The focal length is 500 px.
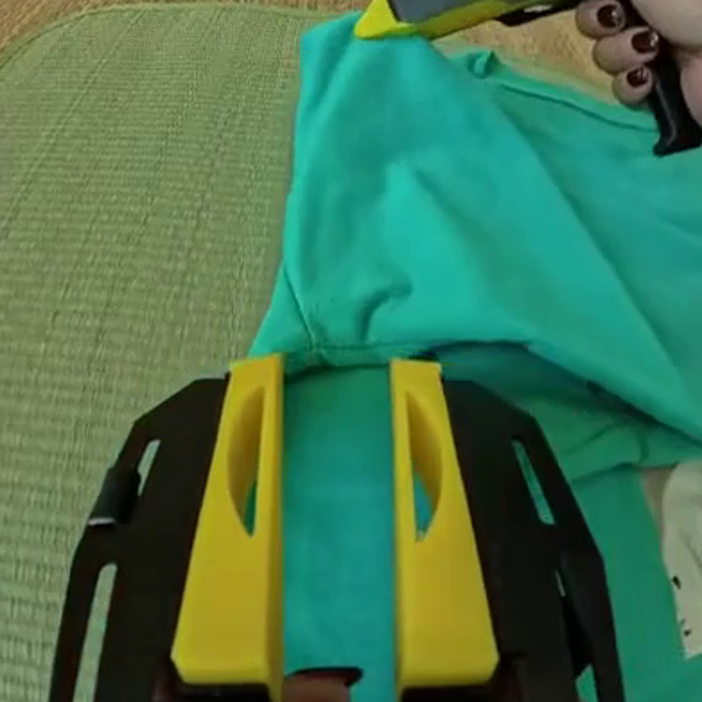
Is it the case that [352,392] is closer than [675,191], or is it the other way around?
[352,392]

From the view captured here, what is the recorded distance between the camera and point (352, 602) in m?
0.184

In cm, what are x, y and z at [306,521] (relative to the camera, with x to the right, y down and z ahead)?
(-1.8, 7.0, 19.8)

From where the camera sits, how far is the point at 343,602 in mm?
183

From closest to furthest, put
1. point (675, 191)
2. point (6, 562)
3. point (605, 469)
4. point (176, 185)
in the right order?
point (6, 562) < point (605, 469) < point (176, 185) < point (675, 191)

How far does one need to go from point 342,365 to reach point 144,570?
17.2 centimetres

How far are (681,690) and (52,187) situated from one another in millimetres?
451

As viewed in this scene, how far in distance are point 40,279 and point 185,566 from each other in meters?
0.233

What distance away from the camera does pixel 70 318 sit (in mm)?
232

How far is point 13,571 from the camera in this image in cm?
16.8

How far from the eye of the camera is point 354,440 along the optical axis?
220mm

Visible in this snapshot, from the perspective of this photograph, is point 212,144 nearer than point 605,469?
No

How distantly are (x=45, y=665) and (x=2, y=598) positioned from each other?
0.033 m

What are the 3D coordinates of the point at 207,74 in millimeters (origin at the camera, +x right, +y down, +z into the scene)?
(-113, -223, 362)

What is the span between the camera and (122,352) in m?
0.230

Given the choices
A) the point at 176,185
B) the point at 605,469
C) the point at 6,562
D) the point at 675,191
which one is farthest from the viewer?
the point at 675,191

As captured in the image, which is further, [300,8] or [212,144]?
[300,8]

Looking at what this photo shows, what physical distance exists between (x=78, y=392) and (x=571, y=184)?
361 mm

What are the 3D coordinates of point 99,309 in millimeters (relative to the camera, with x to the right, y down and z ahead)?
(-128, -22, 239)

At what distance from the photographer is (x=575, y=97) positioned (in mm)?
444

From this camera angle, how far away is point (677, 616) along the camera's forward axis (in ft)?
0.657

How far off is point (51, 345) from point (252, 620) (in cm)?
21.2

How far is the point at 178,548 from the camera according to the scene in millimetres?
74
